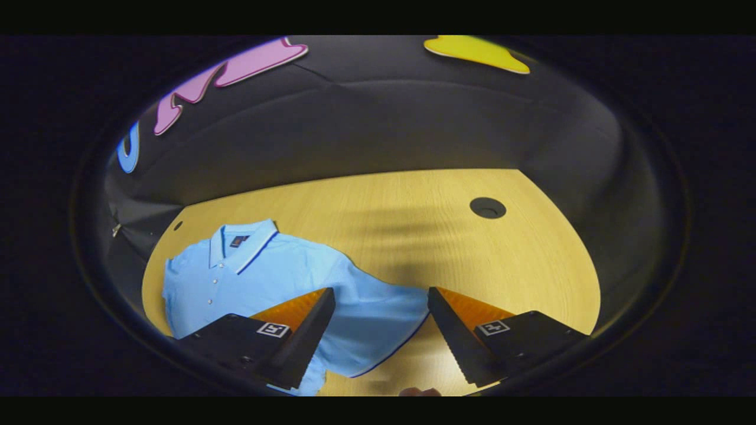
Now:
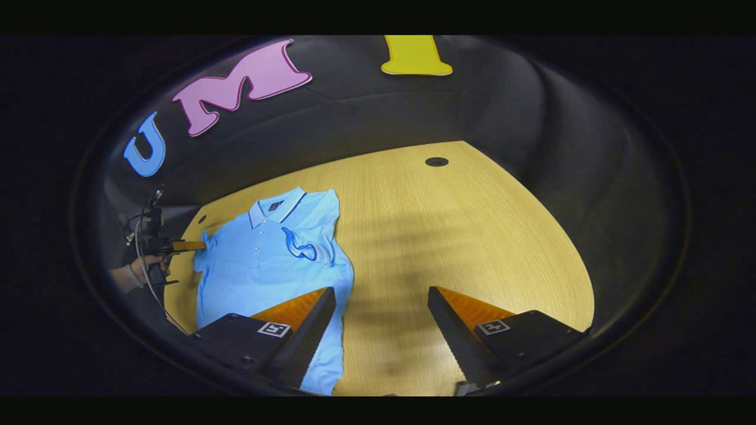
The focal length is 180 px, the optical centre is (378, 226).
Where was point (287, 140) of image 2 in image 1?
[267, 142]
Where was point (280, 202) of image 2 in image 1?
[245, 236]
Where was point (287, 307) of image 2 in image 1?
on the gripper
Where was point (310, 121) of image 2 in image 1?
[299, 114]
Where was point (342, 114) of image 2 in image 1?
[348, 105]
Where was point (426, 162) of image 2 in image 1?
[472, 205]
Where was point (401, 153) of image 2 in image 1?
[433, 180]
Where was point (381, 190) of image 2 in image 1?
[392, 258]
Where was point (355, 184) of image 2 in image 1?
[351, 232]
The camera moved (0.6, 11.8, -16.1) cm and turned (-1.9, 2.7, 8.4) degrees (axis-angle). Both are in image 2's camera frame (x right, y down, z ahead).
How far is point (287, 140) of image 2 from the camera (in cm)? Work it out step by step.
Same point in image 1: (267, 142)
Lens distortion: too large to triangulate
Estimated depth ~ 39.7 cm
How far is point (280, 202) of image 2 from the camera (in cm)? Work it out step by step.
Same point in image 1: (245, 236)
Lens distortion: too large to triangulate
Estimated depth ~ 40.6 cm
